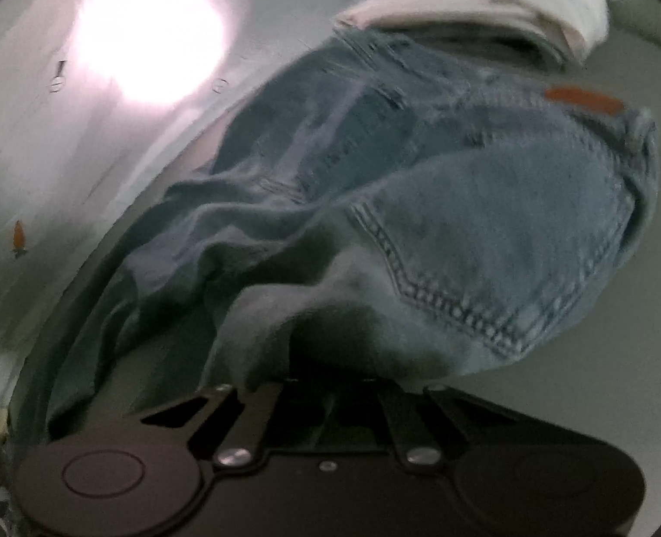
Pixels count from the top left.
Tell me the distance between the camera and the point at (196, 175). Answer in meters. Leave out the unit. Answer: 0.344
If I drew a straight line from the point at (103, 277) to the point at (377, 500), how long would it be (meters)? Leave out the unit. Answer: 0.417
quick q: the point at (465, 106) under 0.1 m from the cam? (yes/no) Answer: no
